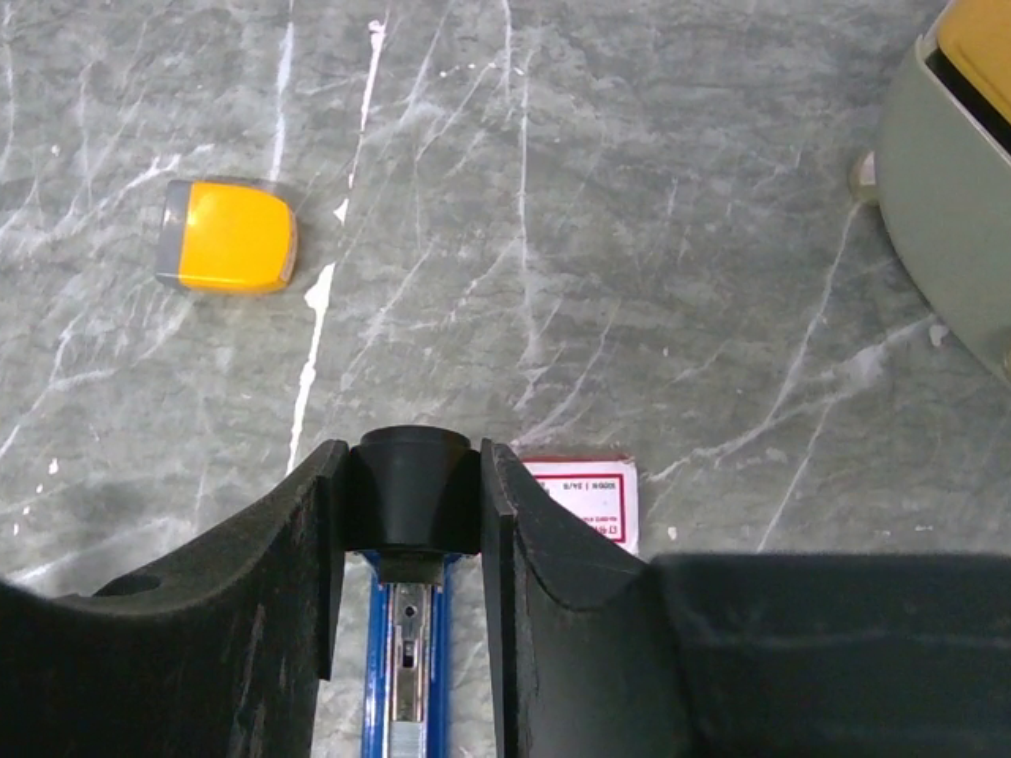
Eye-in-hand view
The physical width of the orange-yellow block seen at [228, 225] comes out to 5cm.
